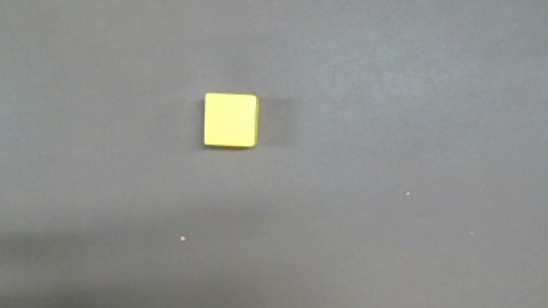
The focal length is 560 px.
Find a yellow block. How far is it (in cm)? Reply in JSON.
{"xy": [232, 113], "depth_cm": 52.7}
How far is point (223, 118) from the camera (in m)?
0.527
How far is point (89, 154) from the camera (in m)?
0.591
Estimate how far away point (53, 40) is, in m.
0.576
